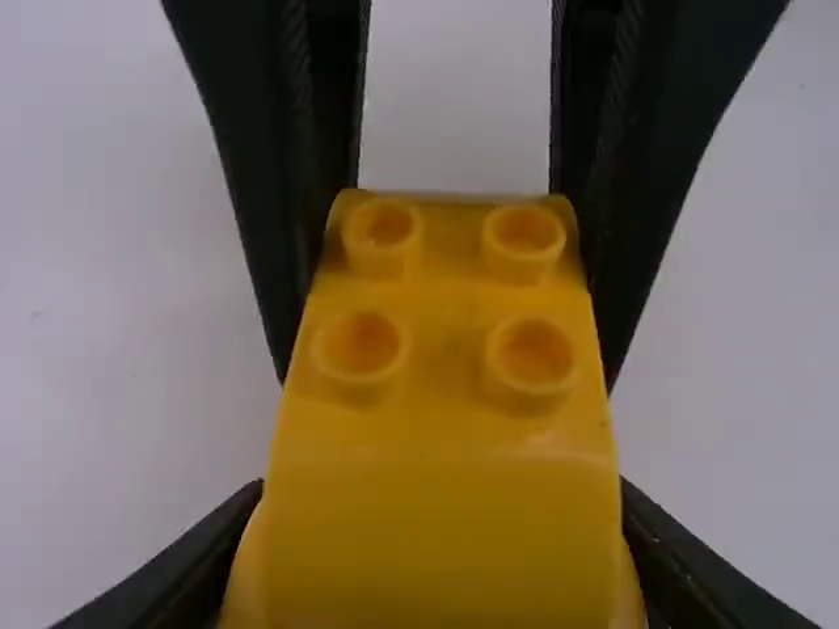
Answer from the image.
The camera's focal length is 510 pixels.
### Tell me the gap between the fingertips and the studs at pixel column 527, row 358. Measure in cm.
5.0

